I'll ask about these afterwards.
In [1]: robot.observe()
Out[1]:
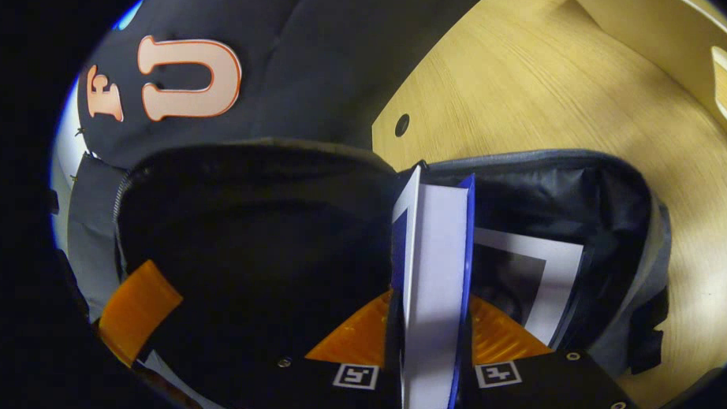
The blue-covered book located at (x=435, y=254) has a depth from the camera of 11.6 cm.
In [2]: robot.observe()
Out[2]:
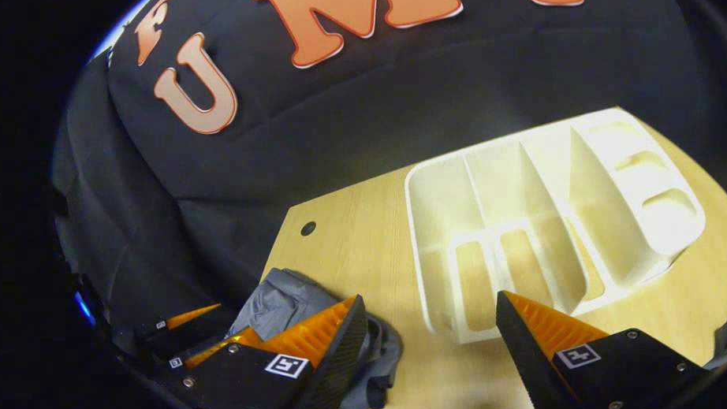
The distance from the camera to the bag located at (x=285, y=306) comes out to 44.0 cm.
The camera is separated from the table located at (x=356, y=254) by 52.9 cm.
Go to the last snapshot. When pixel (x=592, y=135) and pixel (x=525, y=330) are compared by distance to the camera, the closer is pixel (x=525, y=330).
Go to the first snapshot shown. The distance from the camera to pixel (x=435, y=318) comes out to 10.7 cm.
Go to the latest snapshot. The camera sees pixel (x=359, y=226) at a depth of 59.6 cm.
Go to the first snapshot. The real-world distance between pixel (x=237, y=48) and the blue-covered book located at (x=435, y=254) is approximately 56.5 cm.
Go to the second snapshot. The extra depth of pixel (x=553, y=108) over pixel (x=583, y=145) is 22.3 cm.
